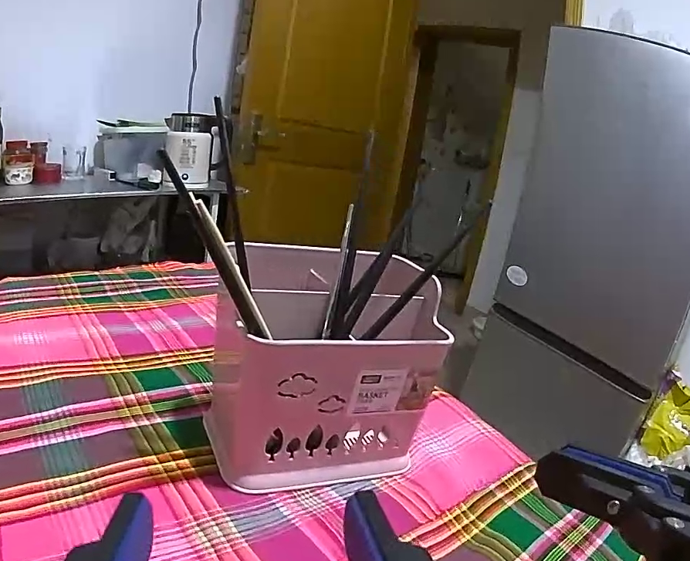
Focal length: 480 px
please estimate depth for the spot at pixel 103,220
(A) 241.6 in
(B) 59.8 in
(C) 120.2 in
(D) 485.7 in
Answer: B
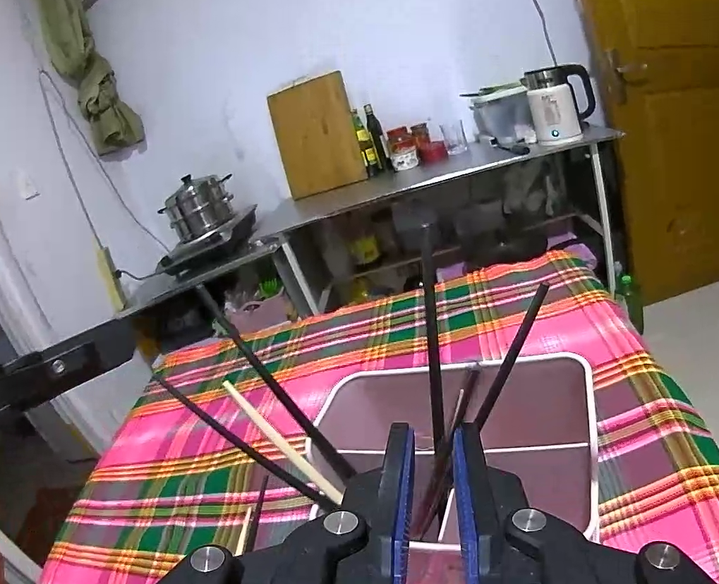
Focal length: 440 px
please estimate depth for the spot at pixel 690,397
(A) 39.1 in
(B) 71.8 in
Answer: A
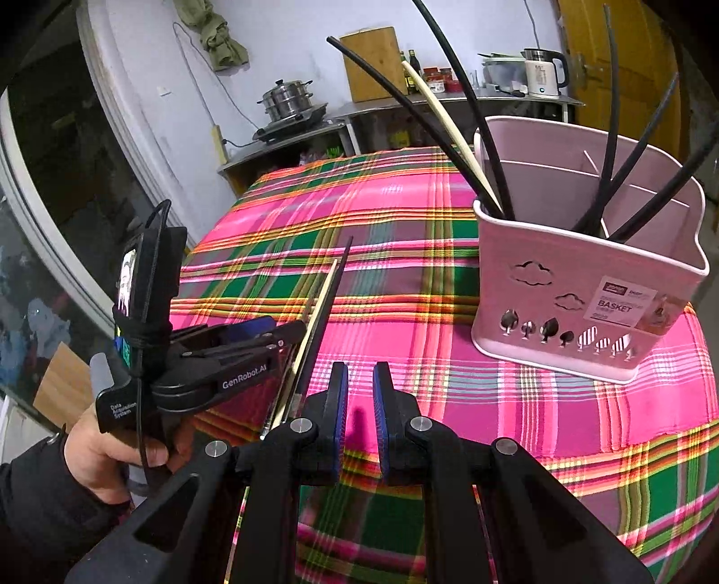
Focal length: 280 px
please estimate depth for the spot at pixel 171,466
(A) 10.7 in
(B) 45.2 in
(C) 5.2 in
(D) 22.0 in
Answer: C
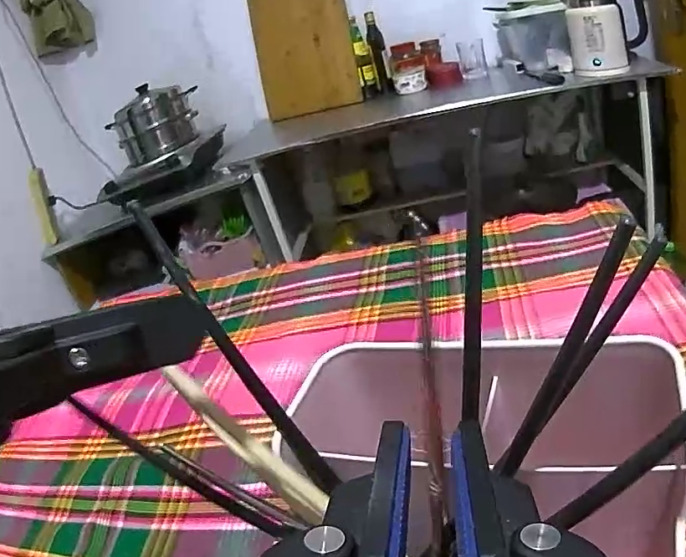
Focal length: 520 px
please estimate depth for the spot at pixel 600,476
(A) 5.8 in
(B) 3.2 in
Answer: A
